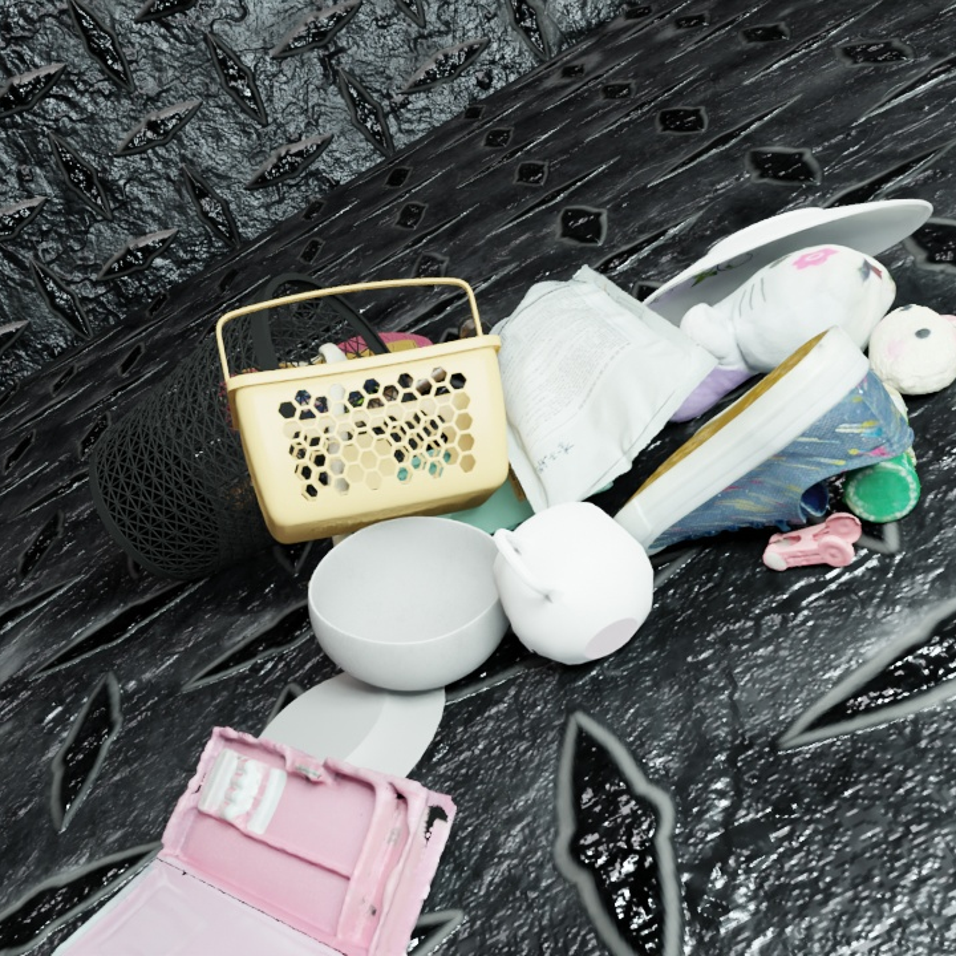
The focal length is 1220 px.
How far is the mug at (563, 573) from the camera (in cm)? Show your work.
Opposite edges: (572, 502), (572, 664)
Real size ≈ 9.4 cm
Apparent size = 664 - 502 = 162 px
Depth = focal length * real size / apparent size = 1220 * 9.4 / 162 = 70.8 cm
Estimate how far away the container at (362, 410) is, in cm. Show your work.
Opposite edges: (237, 430), (501, 376)
Real size ≈ 18.8 cm
Apparent size = sqrt((501 - 237)^2 + (430 - 376)^2) = 269 px
Depth = focal length * real size / apparent size = 1220 * 18.8 / 269 = 85.3 cm
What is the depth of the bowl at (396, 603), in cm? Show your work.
Opposite edges: (307, 608), (503, 609)
Real size ≈ 12.9 cm
Apparent size = sqrt((503 - 307)^2 + (609 - 608)^2) = 196 px
Depth = focal length * real size / apparent size = 1220 * 12.9 / 196 = 80.3 cm
